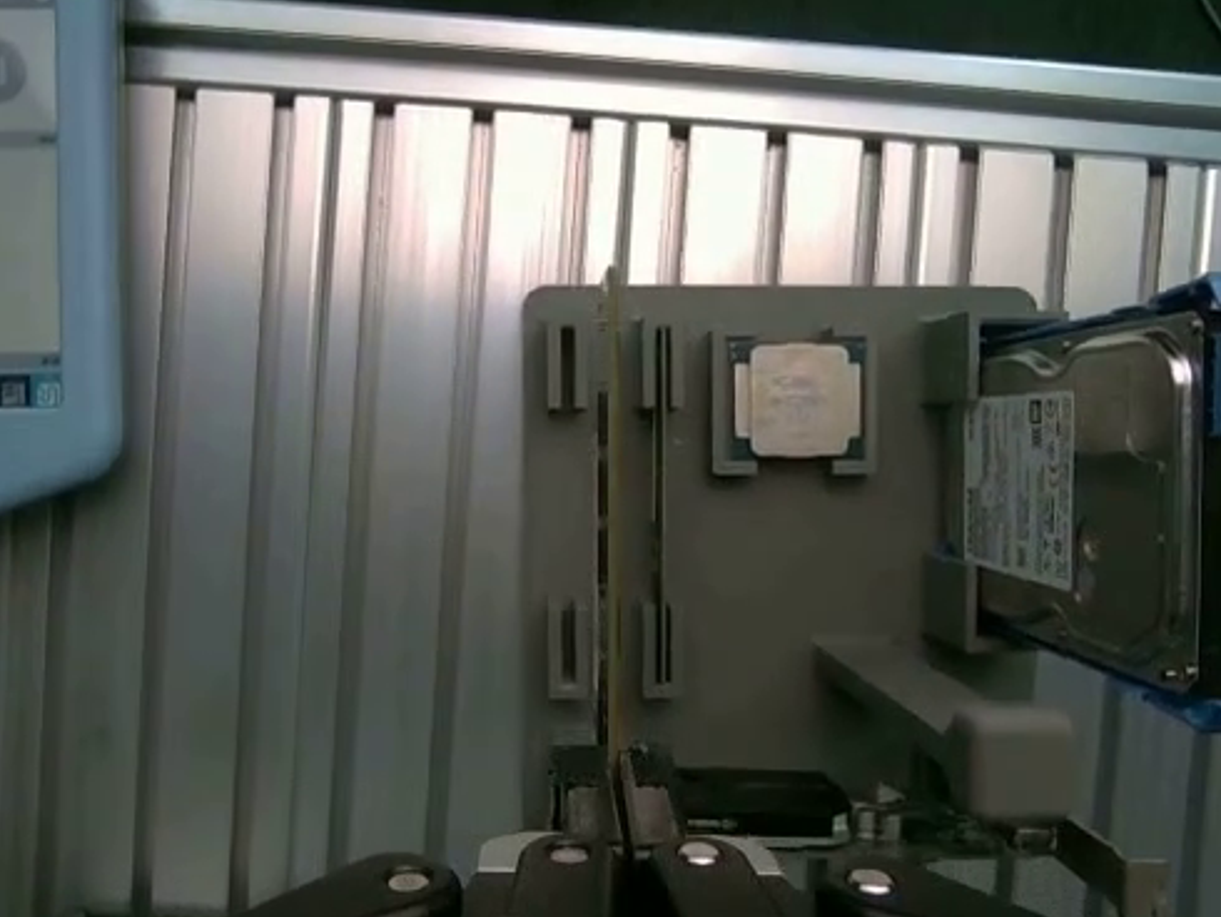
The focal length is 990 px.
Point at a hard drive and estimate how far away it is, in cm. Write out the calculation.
Location: (1115, 489)
Endpoints: (1105, 668), (1136, 308)
Span in pixels = √((1136 - 1105)² + (668 - 308)²) = 361 px
Physical span ≈ 10.4 cm
Distance from the camera = focal length × physical span / span in pixels = 990 × 10.4 / 361 = 28.5 cm
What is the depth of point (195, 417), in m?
0.392
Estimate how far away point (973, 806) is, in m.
0.260
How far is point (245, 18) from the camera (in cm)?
38.9
